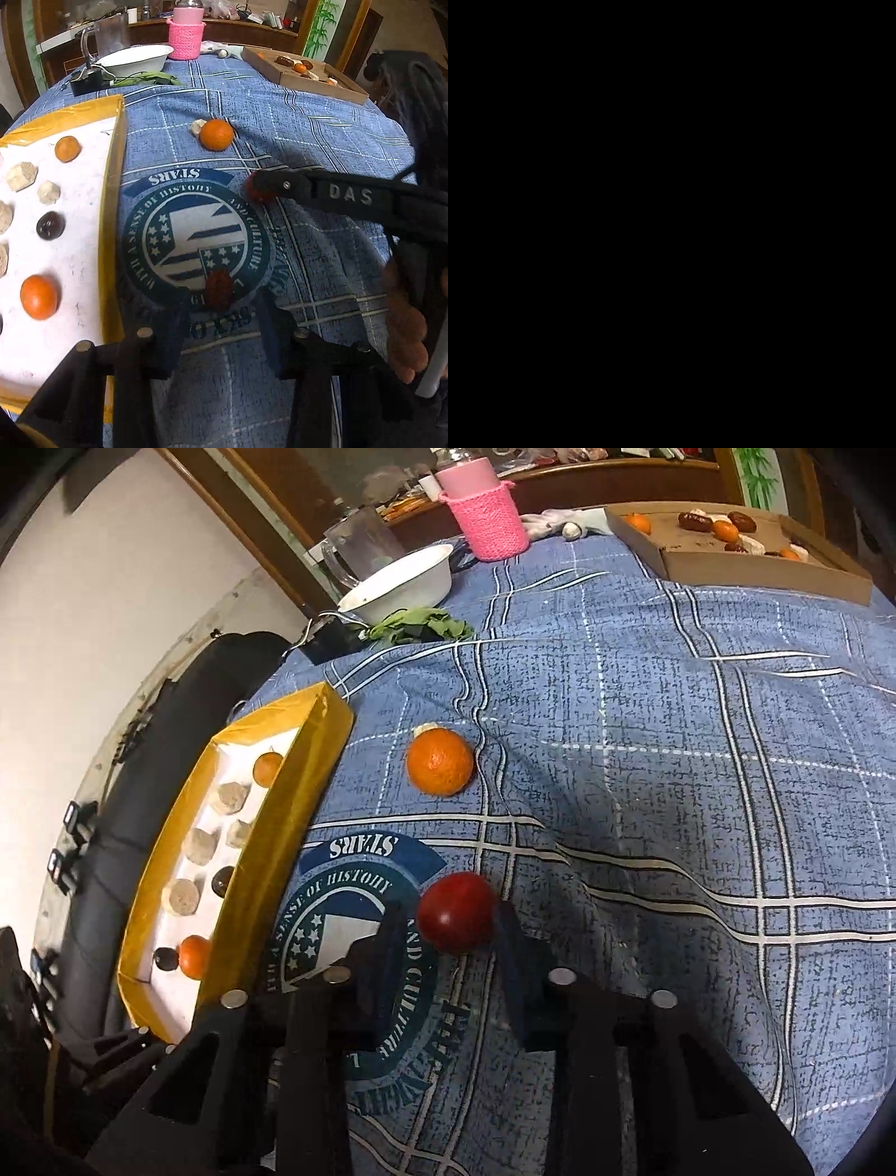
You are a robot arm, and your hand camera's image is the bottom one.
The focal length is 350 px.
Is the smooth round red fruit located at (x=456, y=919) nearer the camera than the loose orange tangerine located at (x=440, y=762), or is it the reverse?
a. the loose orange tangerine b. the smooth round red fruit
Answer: b
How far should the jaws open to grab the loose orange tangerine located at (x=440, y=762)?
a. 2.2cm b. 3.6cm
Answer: b
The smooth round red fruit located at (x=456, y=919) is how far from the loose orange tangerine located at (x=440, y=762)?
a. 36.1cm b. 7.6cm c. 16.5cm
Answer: b
